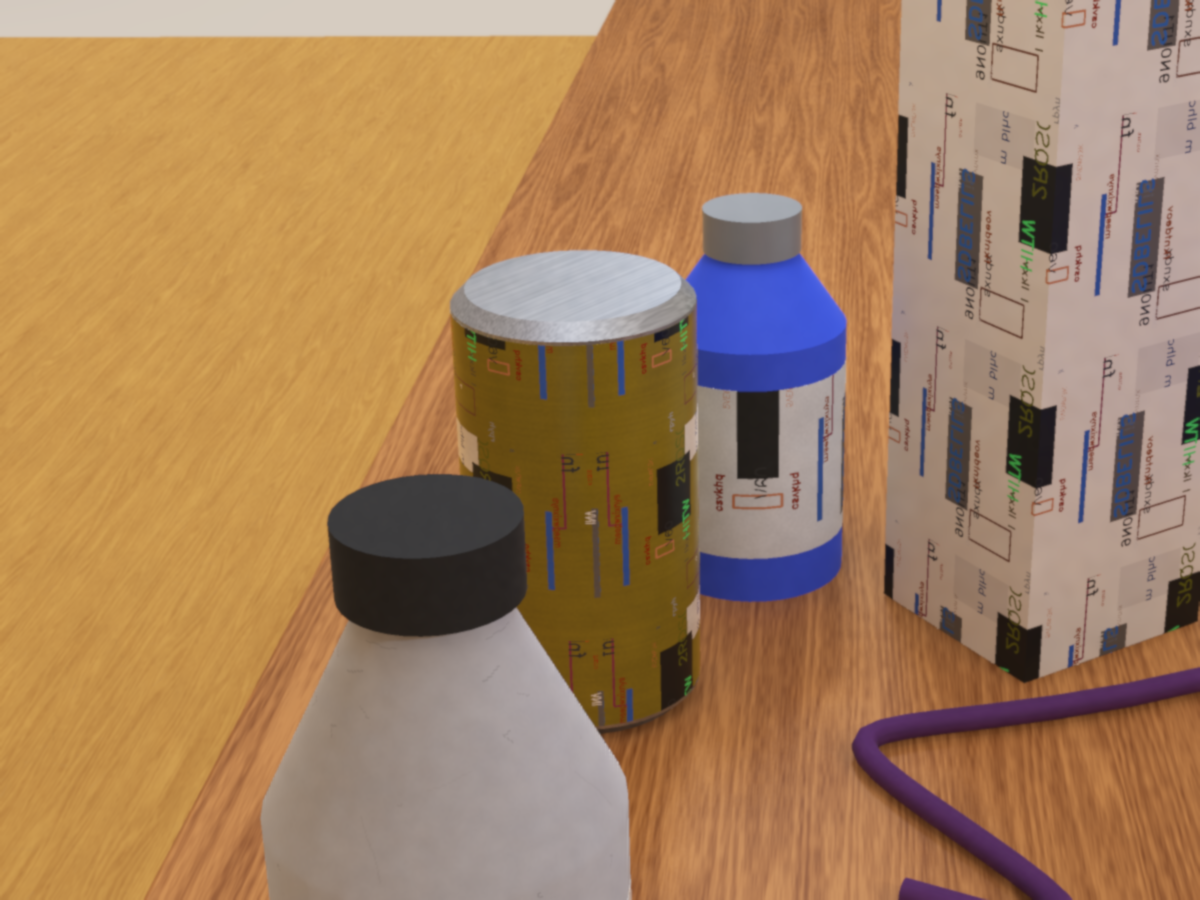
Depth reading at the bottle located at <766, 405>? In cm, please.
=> Roughly 61.6 cm.
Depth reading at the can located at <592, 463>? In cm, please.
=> Roughly 53.6 cm.
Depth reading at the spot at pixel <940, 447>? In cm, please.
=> Roughly 60.1 cm.
